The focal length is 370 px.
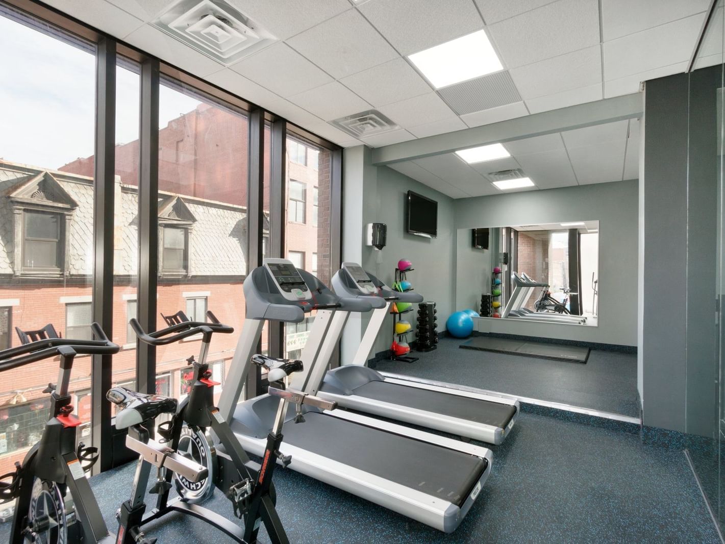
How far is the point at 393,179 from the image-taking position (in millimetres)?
5586

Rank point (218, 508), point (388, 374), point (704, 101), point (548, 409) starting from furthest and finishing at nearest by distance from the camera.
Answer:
point (388, 374), point (548, 409), point (704, 101), point (218, 508)

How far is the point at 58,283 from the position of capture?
239 cm

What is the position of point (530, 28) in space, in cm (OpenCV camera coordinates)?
(110, -160, 244)

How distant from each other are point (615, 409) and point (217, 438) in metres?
3.42

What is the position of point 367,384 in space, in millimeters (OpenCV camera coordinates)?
(52, 1154, 3814)

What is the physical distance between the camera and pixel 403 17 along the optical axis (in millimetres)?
2369

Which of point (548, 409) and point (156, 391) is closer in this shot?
point (156, 391)

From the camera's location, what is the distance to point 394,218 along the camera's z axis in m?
5.60

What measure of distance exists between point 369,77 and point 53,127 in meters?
2.26

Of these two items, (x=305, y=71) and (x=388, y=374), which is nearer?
(x=305, y=71)

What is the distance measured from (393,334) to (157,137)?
382cm

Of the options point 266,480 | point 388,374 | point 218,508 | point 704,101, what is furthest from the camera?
point 388,374

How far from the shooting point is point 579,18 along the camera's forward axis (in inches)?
92.3

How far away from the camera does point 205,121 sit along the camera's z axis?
334cm

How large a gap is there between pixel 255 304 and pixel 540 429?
2.61 meters

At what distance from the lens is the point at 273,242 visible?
12.9 feet

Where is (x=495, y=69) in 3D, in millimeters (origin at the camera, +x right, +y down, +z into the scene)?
(1047, -1596, 2934)

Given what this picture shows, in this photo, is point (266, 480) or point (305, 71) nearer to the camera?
point (266, 480)

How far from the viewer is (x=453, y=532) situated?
75.9 inches

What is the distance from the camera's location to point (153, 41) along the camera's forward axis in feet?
8.61

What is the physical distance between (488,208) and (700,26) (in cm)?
466

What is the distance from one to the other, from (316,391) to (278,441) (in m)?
1.70
